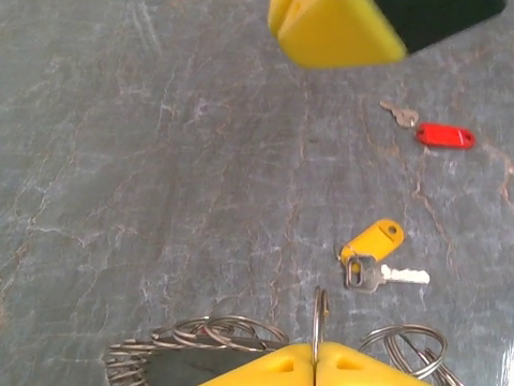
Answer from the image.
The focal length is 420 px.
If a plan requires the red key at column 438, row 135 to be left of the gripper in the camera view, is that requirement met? No.
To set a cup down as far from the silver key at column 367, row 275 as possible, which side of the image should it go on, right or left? Left.
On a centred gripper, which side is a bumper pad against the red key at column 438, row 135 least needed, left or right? Left.
